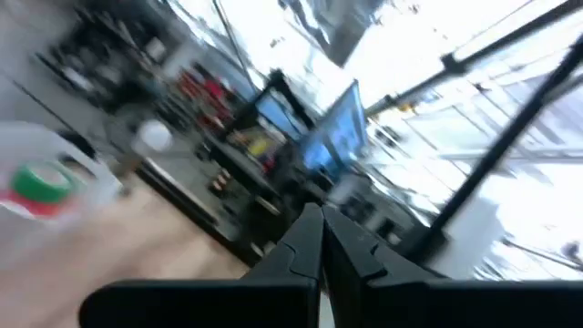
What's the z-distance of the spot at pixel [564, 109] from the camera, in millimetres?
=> 3017 mm.
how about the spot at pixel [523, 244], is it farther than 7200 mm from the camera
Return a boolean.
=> False
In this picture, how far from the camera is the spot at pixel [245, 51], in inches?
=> 170 in.
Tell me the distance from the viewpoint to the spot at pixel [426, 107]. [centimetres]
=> 418 cm.
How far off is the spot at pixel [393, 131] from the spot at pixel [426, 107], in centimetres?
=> 59 cm.
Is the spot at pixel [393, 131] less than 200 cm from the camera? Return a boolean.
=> False
